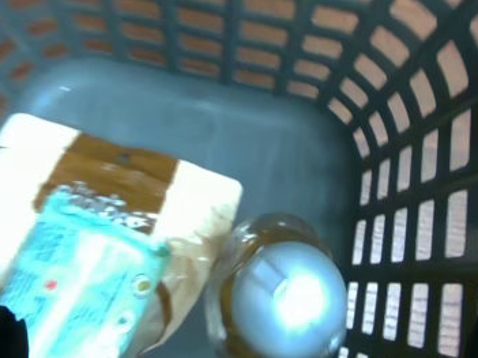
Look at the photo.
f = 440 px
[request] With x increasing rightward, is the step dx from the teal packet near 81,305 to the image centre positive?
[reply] yes
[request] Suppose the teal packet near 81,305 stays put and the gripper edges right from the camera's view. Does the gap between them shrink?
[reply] no
